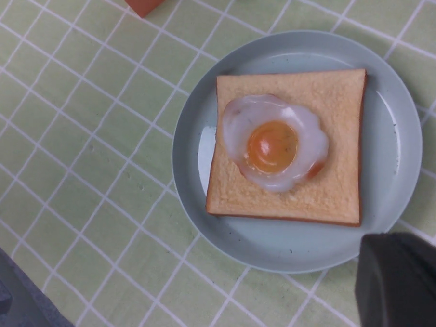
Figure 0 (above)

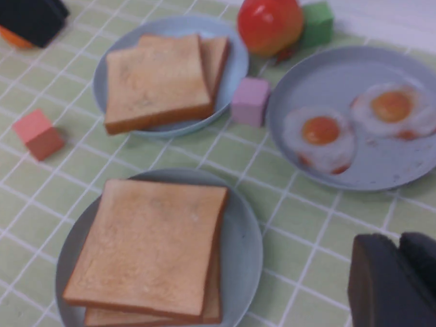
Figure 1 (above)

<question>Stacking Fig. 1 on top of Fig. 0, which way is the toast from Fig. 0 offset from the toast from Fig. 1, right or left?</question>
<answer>right</answer>
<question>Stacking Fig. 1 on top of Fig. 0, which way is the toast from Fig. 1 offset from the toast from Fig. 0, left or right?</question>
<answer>left</answer>
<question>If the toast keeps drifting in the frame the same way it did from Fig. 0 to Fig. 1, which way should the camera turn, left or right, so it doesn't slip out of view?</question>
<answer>left</answer>
